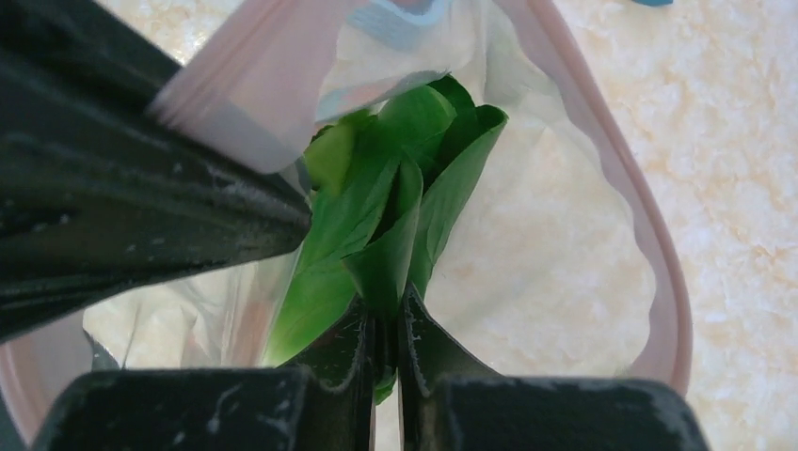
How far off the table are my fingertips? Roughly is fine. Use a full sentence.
To bring its tips level with the table, the hand must descend 21 cm.

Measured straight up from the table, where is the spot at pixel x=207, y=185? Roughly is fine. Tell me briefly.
The spot at pixel x=207, y=185 is 31 cm above the table.

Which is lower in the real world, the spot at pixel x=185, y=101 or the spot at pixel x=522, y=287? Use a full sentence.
Of the spot at pixel x=185, y=101 and the spot at pixel x=522, y=287, the spot at pixel x=522, y=287 is lower.

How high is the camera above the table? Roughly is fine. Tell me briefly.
The camera is 36 cm above the table.

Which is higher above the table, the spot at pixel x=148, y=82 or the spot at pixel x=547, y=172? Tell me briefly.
The one that's higher is the spot at pixel x=148, y=82.

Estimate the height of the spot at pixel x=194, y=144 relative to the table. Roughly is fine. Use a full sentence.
Relative to the table, the height of the spot at pixel x=194, y=144 is 31 cm.

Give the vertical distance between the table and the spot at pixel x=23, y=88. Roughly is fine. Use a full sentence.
Measured up from the table, the spot at pixel x=23, y=88 is at 32 cm.

